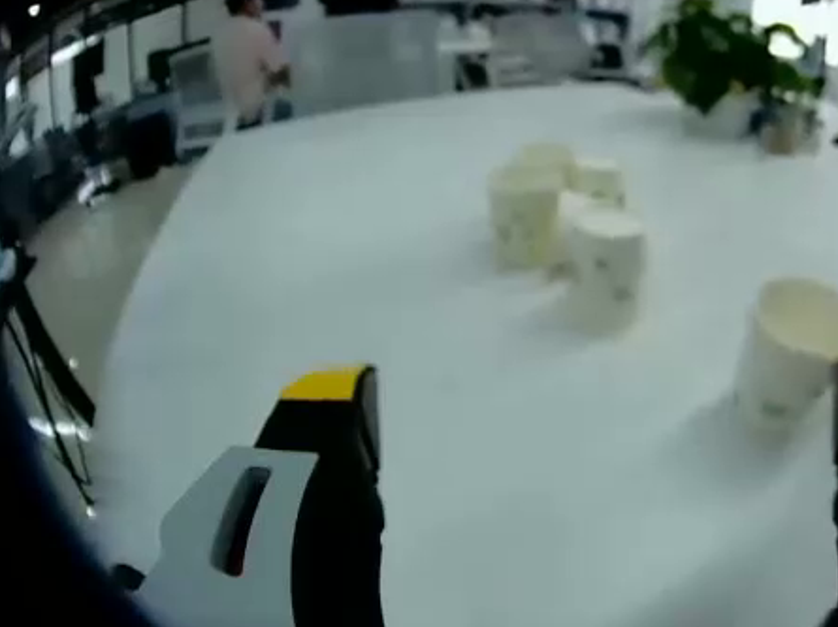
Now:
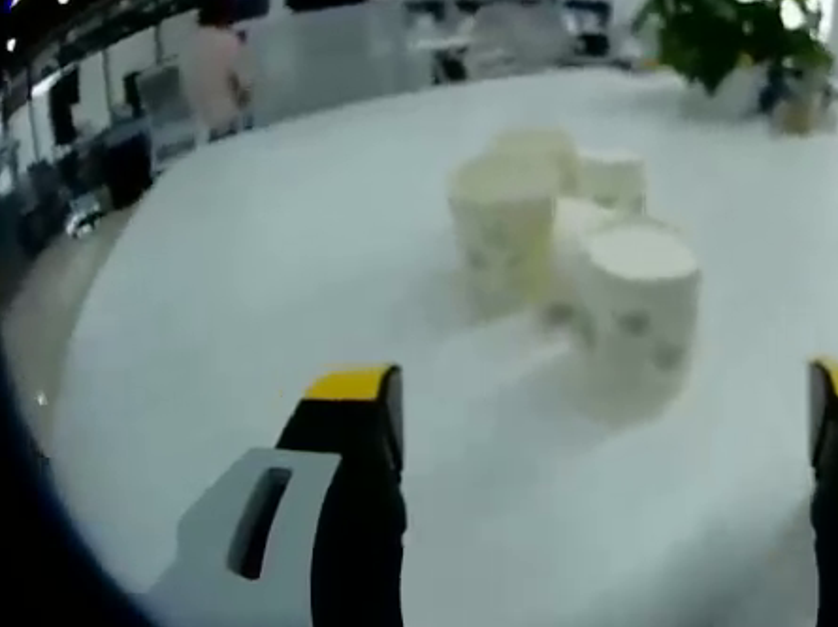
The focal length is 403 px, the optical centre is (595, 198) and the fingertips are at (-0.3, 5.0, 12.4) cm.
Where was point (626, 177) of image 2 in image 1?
[610, 180]
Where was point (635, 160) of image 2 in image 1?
[617, 169]
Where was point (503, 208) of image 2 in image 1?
[524, 196]
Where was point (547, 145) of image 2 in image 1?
[555, 158]
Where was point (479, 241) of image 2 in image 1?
[507, 220]
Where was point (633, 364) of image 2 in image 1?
[601, 298]
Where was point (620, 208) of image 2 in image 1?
[606, 200]
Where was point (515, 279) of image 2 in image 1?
[529, 247]
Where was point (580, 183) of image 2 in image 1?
[578, 183]
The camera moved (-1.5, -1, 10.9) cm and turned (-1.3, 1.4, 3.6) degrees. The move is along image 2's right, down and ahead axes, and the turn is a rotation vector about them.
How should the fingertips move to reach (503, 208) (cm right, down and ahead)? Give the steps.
Same point in image 1: (524, 196)
Lens distortion: too large to triangulate
Depth by eye ≈ 21.2 cm
Right of the camera = (x - centre x) × depth / focal length = (503 - 595) × 21.2 / 403 = -4.8 cm
Down from the camera = (y - centre y) × depth / focal length = (208 - 198) × 21.2 / 403 = 0.5 cm
From the fingertips = (right, down, depth) - fingertips = (-4.8, 0.5, 21.2) - (-0.3, 5.0, 12.4) = (-4.5, -4.5, 8.8) cm
Would closing now pinch that exact spot? no
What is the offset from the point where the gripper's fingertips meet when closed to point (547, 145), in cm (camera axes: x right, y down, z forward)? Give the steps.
Same point in image 1: (555, 158)
Lens distortion: small
Without the rotation = (555, 158) rotated by (1.3, -1.4, -3.6) degrees = (542, 152)
Shift in y = 152 - 145 = 7 px, too small to triangulate
Depth by eye ≈ 28.7 cm
Right of the camera = (x - centre x) × depth / focal length = (547 - 595) × 28.7 / 403 = -3.4 cm
Down from the camera = (y - centre y) × depth / focal length = (145 - 198) × 28.7 / 403 = -3.8 cm
From the fingertips = (right, down, depth) - fingertips = (-3.4, -3.8, 28.7) - (-0.3, 5.0, 12.4) = (-3.1, -8.8, 16.3) cm
Would closing now pinch that exact spot? no
